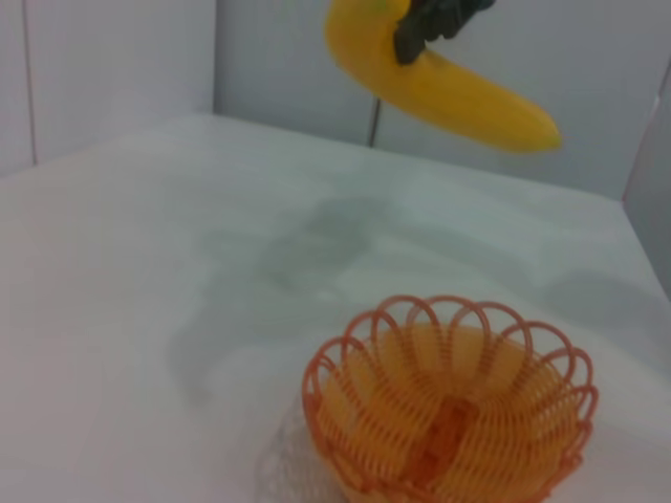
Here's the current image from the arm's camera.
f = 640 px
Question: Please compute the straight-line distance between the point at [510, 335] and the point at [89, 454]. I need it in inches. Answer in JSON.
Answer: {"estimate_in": 8.9}

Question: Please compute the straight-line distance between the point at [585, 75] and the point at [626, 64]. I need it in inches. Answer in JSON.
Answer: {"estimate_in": 1.8}

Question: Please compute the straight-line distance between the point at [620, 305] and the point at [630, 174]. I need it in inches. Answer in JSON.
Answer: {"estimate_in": 14.7}

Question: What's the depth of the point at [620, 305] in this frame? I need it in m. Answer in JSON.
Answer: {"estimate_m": 0.498}

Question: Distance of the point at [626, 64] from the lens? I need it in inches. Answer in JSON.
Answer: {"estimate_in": 30.3}

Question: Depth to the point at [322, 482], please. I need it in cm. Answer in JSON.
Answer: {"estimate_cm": 28.7}

